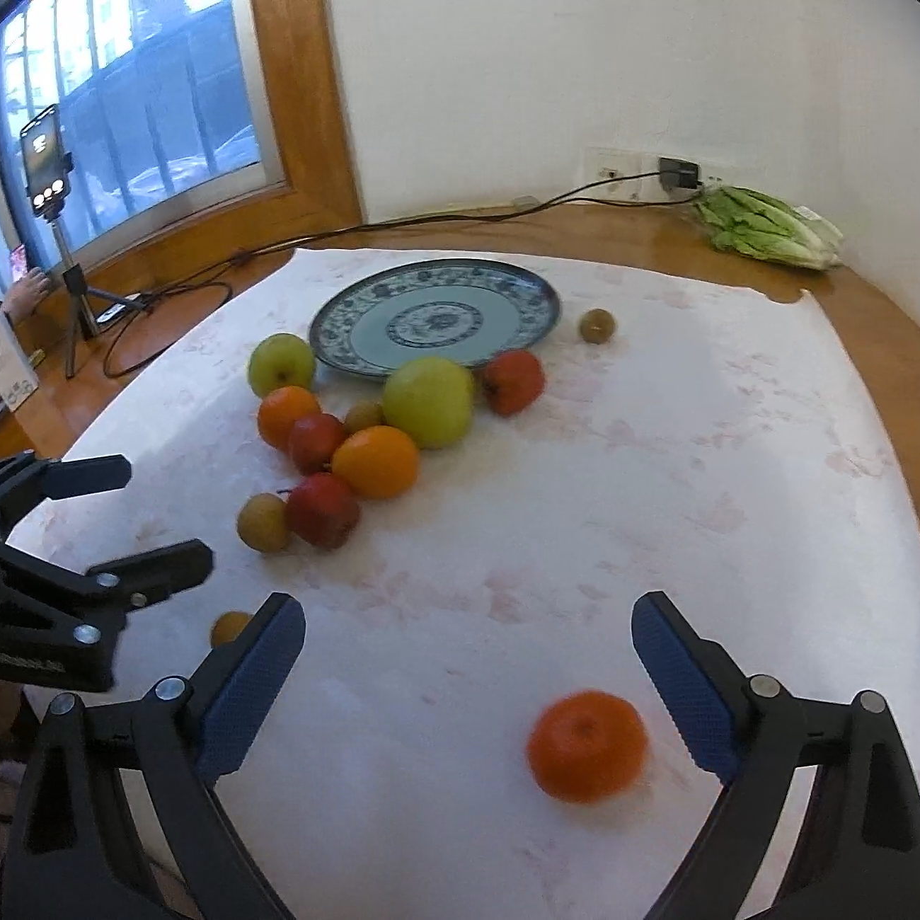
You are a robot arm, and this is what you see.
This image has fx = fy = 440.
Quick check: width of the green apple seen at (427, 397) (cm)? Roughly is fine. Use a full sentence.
The breadth of the green apple seen at (427, 397) is about 4 cm.
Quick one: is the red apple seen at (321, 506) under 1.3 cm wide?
Nope
